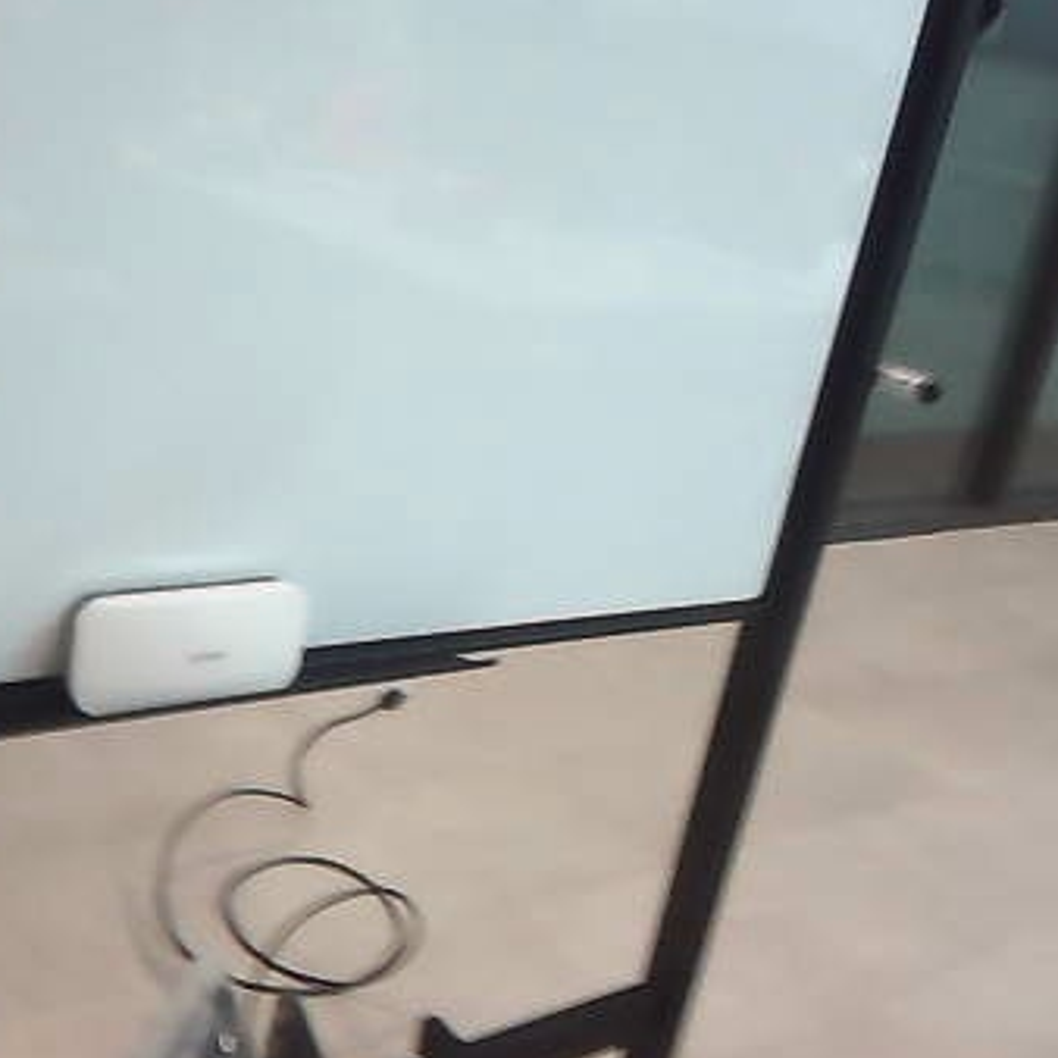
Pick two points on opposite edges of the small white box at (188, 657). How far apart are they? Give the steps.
Physical span ~ 5.8 cm
Edges: (180, 590), (193, 699)
Apparent span = sqrt((193 - 180)**2 + (699 - 590)**2) = 110 px
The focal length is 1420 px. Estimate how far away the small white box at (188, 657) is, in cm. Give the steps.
Distance from the camera = focal length * physical span / apparent span = 1420 * 5.8 / 110 = 74.9 cm
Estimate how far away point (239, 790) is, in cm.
197.2
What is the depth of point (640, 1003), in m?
1.15
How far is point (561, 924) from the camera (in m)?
1.79
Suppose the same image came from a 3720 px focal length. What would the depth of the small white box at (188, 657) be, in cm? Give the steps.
Distance from the camera = focal length * physical span / apparent span = 3720 * 5.8 / 110 = 196.1 cm
